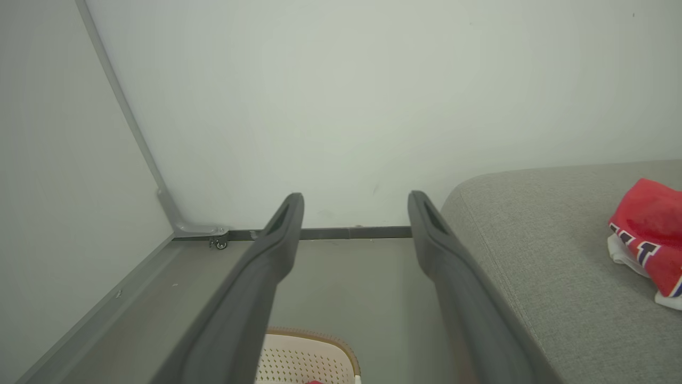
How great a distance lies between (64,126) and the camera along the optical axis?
663 mm

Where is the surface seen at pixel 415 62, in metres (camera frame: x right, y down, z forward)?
(0.184, -0.318, 0.654)

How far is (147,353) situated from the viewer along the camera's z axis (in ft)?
2.159

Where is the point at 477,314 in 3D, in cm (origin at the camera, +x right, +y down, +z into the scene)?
(3.3, 3.0, 6.4)

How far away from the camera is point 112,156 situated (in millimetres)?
789

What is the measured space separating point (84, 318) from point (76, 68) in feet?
2.236

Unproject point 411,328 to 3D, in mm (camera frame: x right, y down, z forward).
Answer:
(167, 328, 629)

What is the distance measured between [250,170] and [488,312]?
2.934 feet

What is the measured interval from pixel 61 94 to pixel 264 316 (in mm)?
964

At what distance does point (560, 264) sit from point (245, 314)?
33.8 centimetres

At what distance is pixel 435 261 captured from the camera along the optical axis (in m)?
0.083

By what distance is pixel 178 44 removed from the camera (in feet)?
2.383

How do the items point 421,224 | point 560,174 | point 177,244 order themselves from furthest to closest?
point 177,244
point 560,174
point 421,224

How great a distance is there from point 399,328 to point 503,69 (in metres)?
0.673

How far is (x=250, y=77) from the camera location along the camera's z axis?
74.0cm

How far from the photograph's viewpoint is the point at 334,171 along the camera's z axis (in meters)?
0.839

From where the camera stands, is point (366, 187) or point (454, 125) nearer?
point (454, 125)

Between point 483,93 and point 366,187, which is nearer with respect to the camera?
point 483,93

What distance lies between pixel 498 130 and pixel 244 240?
0.936 meters

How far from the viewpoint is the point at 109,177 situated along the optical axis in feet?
2.542

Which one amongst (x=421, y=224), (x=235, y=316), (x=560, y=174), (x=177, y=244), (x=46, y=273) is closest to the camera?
(x=235, y=316)

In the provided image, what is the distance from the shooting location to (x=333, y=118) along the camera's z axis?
0.759 metres
